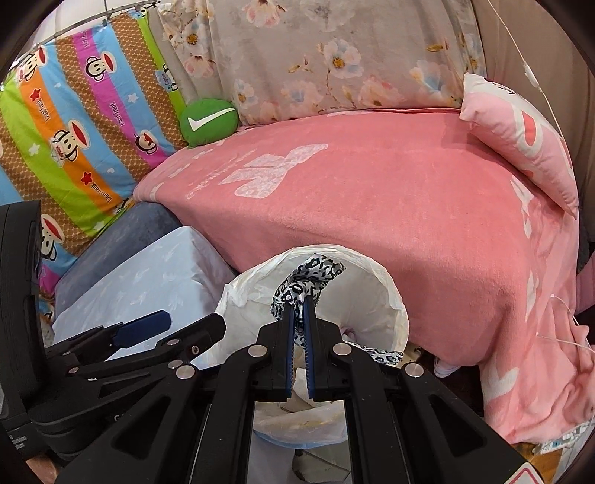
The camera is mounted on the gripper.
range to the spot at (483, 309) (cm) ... 22.4
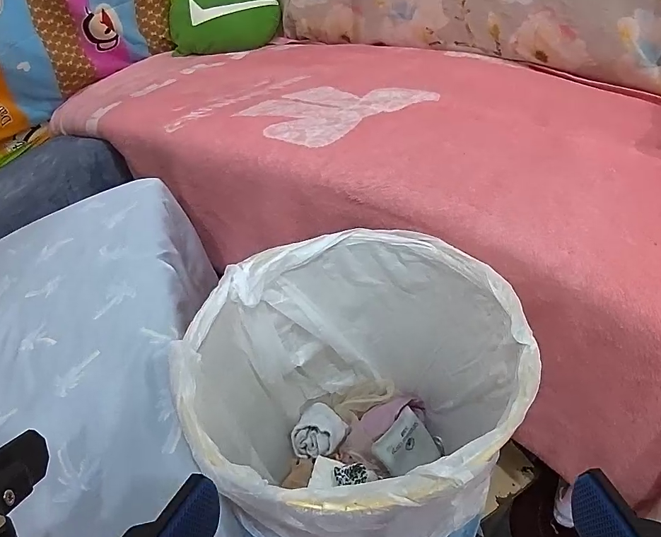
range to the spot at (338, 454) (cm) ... 41.4
